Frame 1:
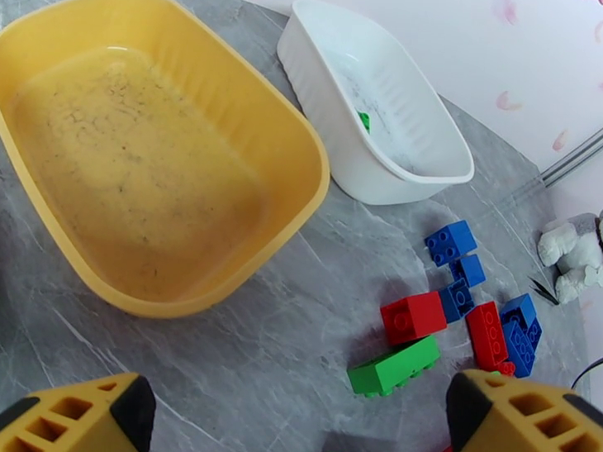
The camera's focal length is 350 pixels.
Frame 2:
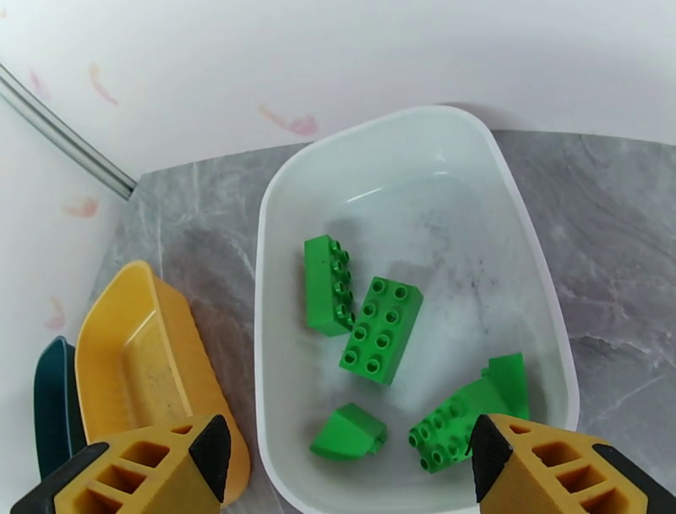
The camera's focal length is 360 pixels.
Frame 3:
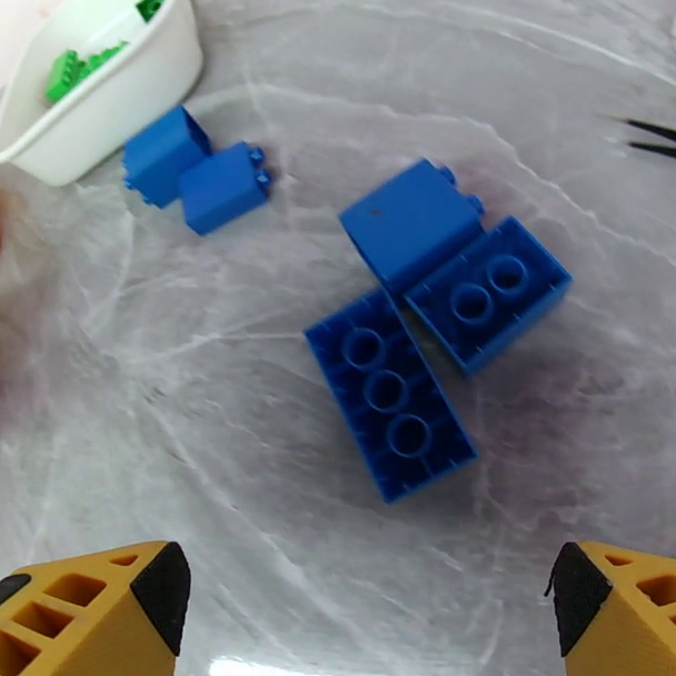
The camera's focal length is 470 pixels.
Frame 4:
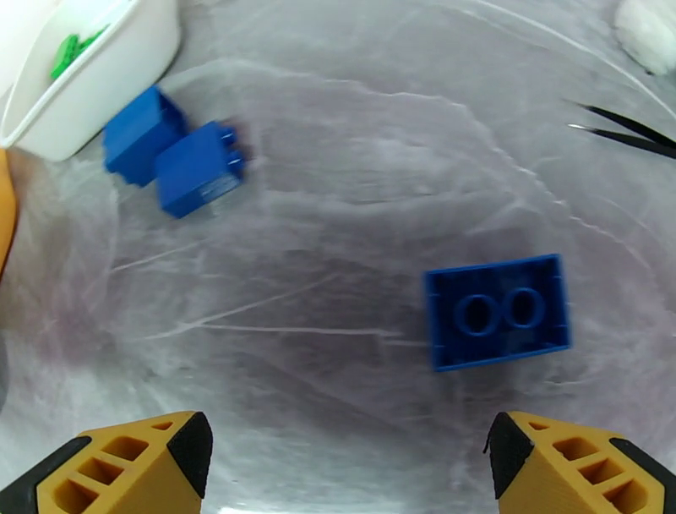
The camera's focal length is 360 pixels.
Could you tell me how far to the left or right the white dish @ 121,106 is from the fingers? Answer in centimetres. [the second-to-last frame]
14.3 cm to the left

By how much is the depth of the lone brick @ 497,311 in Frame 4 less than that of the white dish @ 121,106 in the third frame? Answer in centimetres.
11.1 cm

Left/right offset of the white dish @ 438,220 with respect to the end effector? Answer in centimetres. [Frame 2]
6.5 cm to the right

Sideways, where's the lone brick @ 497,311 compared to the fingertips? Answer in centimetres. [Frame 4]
4.6 cm to the right

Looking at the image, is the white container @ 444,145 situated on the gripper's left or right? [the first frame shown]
Right

